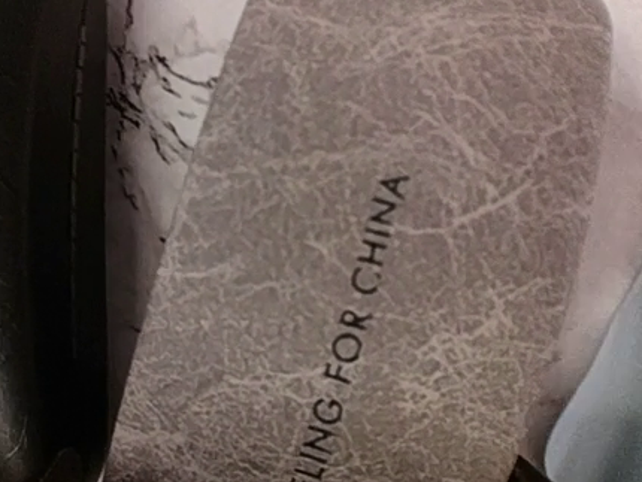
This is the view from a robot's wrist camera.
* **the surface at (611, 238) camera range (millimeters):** 104
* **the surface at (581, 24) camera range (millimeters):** 79
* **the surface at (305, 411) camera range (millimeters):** 76
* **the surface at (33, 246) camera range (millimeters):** 91
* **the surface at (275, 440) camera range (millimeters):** 76
